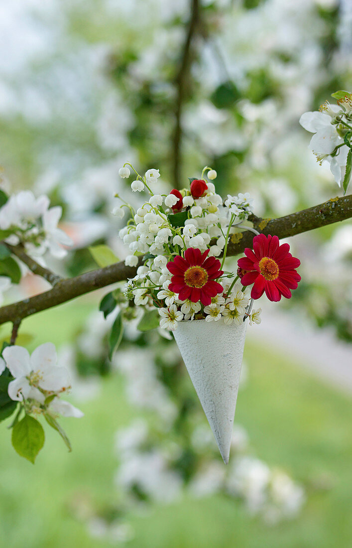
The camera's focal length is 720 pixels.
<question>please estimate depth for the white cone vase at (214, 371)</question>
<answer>475 mm</answer>
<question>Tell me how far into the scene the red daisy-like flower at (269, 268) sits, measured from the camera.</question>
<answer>443 mm</answer>
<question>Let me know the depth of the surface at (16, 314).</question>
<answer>552 mm</answer>
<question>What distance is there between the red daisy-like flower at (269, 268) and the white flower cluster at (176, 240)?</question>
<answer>66 mm</answer>
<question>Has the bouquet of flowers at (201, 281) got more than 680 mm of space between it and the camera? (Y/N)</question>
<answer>N</answer>
